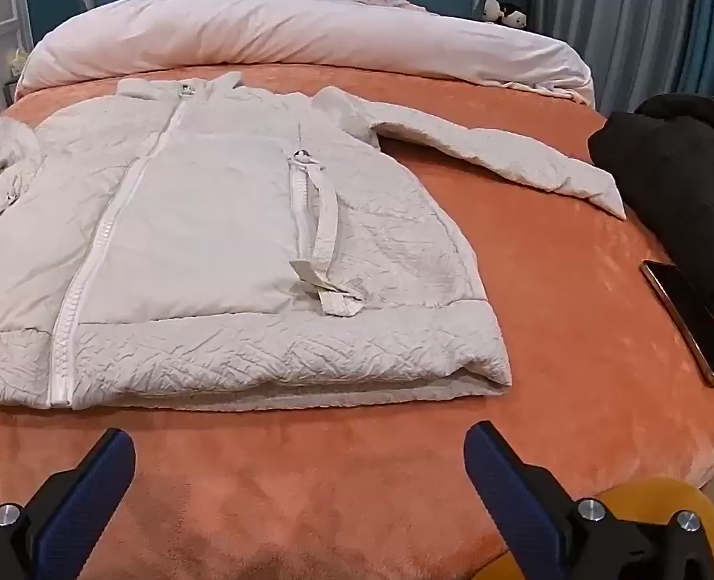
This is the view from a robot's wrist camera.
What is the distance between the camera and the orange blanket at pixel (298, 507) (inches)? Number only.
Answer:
6.7
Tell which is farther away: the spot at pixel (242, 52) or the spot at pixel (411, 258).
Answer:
spot at pixel (242, 52)
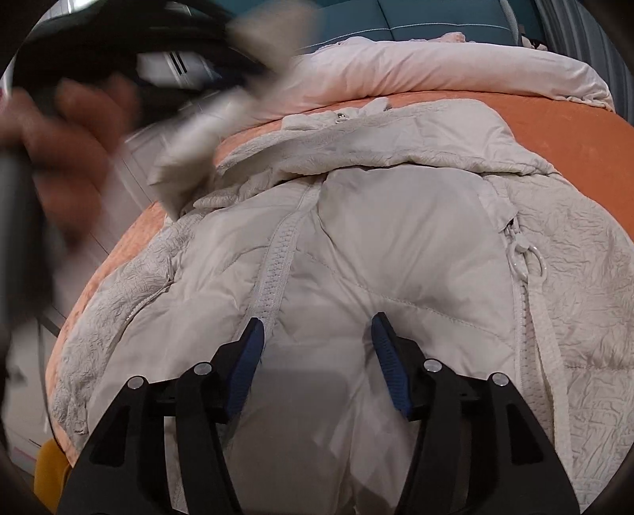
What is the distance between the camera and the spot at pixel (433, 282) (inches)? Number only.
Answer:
4.5
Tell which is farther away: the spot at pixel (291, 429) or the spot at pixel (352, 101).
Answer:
spot at pixel (352, 101)
